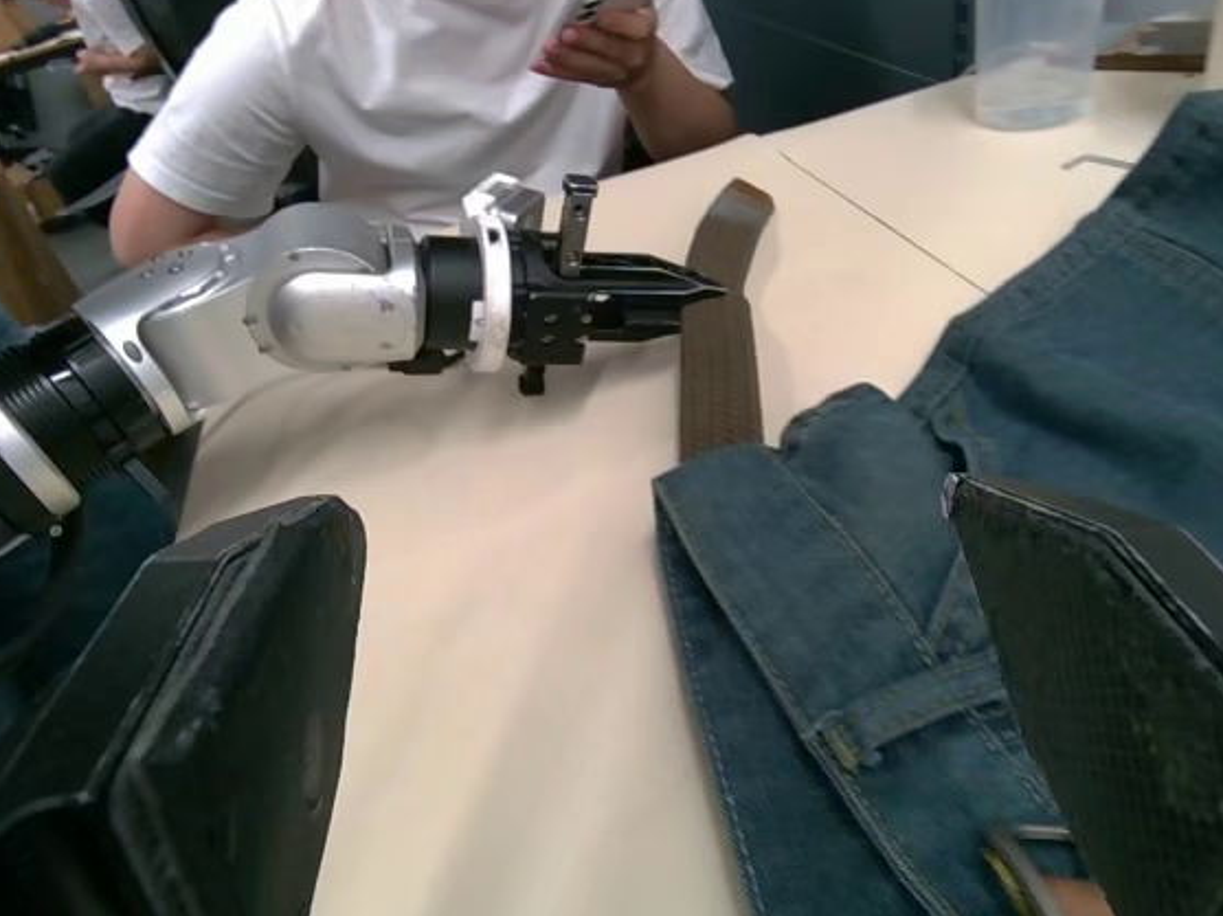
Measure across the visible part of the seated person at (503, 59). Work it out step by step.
Physical size ≈ 50.1 cm
Endpoints: (163, 107), (714, 30)
Size in pixels = √((714 − 163)² + (107 − 30)²) = 556 px
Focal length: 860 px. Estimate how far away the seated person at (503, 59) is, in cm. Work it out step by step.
Depth = focal length × physical size / size in pixels = 860 × 50.1 / 556 = 77.5 cm
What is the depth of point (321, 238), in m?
0.333
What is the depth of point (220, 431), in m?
0.456
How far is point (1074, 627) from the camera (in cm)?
7.7
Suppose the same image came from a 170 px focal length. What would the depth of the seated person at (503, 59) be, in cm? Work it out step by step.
Depth = focal length × physical size / size in pixels = 170 × 50.1 / 556 = 15.3 cm
